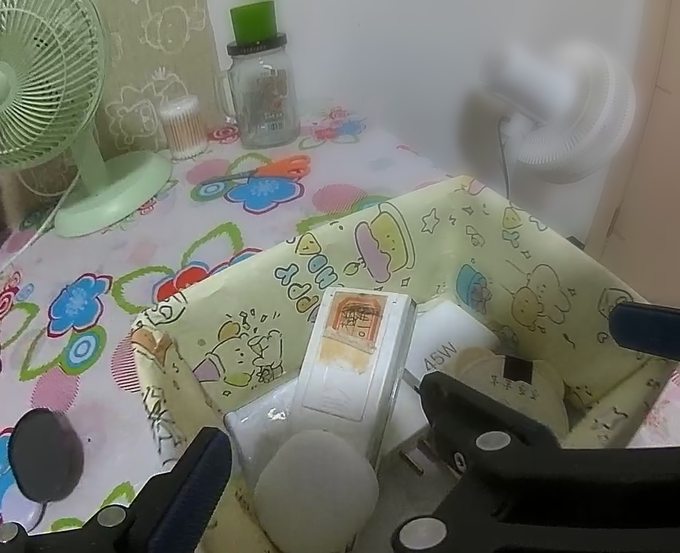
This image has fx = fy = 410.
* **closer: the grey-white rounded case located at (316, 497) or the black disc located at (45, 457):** the grey-white rounded case
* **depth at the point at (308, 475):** 145 millimetres
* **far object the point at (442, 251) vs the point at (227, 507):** the point at (442, 251)
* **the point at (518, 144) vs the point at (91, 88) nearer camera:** the point at (91, 88)
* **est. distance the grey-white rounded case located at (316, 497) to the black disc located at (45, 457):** 197 millimetres
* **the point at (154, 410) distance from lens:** 129 millimetres
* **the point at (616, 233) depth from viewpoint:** 1095 millimetres
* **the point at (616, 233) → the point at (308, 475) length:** 1319 millimetres
